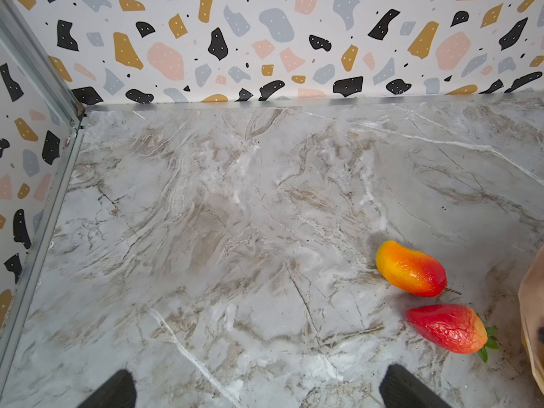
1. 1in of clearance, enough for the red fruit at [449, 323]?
No
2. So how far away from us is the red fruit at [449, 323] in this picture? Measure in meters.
0.267
